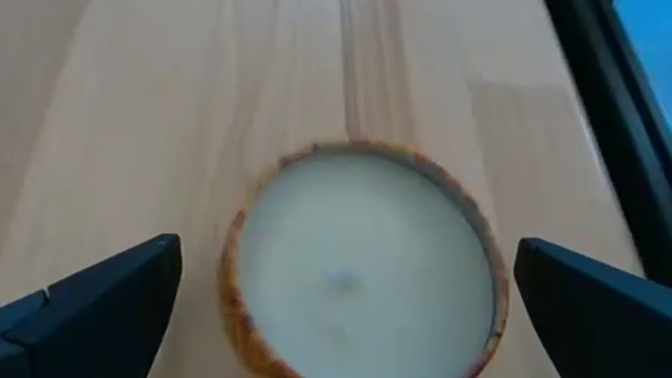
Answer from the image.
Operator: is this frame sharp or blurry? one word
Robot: Blurry
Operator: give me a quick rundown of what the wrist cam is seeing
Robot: A round object with a smooth pale top and a brown-orange mottled rim sits on a light wood-grain surface. Dark gripper fingers come in from the left and right sides. There's a black edge with a patch of blue beyond it at the upper right.
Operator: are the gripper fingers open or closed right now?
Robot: open, spread apart
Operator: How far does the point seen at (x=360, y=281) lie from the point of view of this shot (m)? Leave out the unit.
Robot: 0.097
